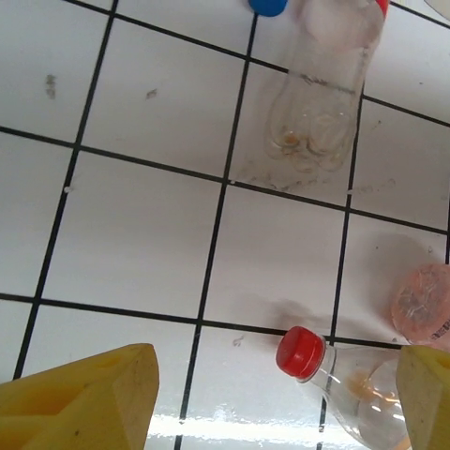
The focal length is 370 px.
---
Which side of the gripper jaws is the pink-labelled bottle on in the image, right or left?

right

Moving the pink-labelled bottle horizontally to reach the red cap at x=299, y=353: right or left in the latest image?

left

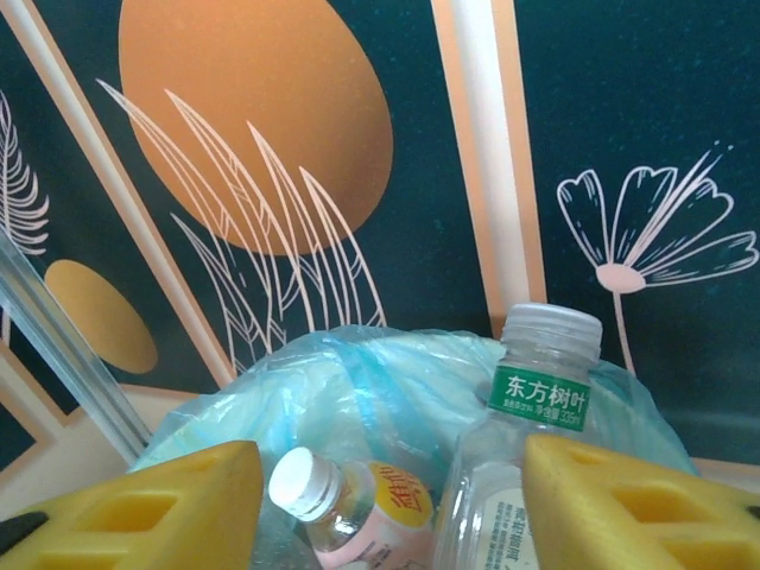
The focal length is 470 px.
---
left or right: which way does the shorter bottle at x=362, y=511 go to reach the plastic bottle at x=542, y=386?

right

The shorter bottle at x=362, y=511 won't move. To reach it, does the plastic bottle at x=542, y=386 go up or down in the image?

down

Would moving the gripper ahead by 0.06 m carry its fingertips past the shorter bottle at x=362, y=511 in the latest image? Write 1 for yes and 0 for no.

0

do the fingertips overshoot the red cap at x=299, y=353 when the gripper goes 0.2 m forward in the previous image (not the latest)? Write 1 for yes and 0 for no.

1

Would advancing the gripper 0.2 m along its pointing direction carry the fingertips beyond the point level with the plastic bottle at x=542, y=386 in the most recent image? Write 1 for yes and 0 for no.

1

